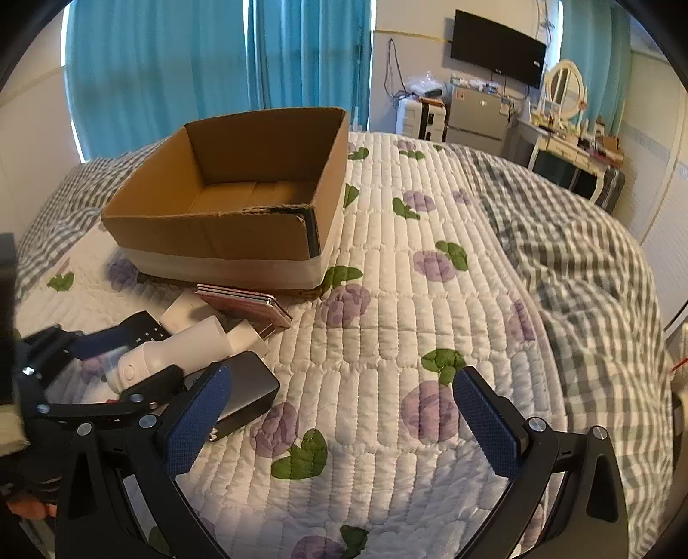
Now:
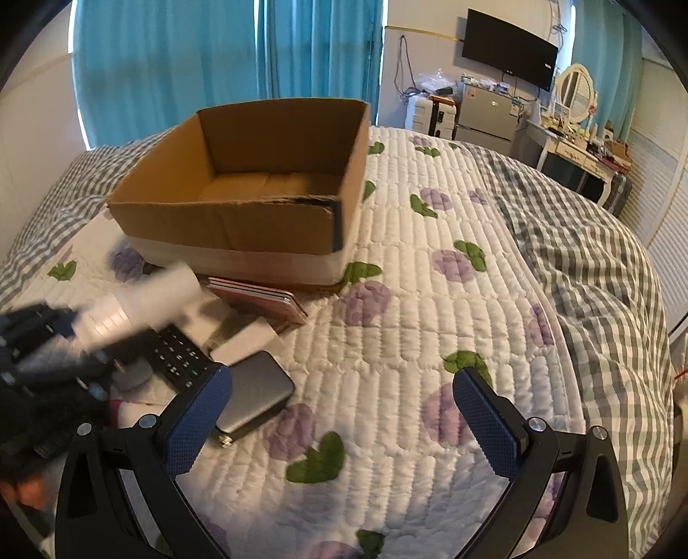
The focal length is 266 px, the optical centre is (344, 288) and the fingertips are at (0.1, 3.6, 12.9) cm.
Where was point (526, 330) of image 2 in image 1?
[507, 327]
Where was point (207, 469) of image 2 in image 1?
[198, 466]
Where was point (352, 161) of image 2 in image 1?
[327, 169]
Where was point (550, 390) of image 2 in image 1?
[530, 386]
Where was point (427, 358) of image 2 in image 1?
[405, 357]
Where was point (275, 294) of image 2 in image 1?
[259, 297]
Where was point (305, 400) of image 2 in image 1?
[288, 400]
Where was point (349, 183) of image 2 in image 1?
[322, 191]
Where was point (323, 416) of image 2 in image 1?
[305, 415]
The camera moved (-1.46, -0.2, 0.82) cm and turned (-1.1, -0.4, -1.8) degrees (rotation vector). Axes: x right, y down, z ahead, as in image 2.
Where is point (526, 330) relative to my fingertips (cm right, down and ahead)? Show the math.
Match in image 1: (507, 327)
Lens distortion: too large to triangulate
Depth by eye ≈ 17.0 cm
Right of the camera ≈ 14.3 cm
Down from the camera ≈ 3.3 cm
Offset = (right, down, depth) - fingertips = (14.3, 3.3, 17.0) - (0.1, 3.6, 12.9) = (14.2, -0.3, 4.1) cm
Would the fingertips close on that exact spot? no
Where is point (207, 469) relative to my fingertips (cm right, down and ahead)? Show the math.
Match in image 1: (198, 466)
Lens distortion: too large to triangulate
Depth by eye ≈ 14.1 cm
Right of the camera ≈ -10.0 cm
Down from the camera ≈ 13.2 cm
Offset = (right, down, depth) - fingertips = (-10.0, 13.2, 14.1) - (0.1, 3.6, 12.9) = (-10.1, 9.6, 1.2) cm
Would the fingertips close on that exact spot? no
